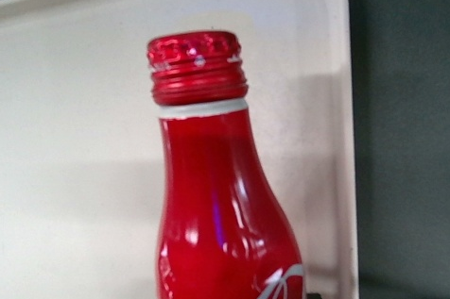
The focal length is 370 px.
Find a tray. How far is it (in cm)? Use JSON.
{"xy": [59, 157], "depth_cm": 21.1}
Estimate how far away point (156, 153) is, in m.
0.19
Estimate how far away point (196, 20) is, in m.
0.17
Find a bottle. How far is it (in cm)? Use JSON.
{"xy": [231, 290], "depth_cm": 9.7}
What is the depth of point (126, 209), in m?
0.20
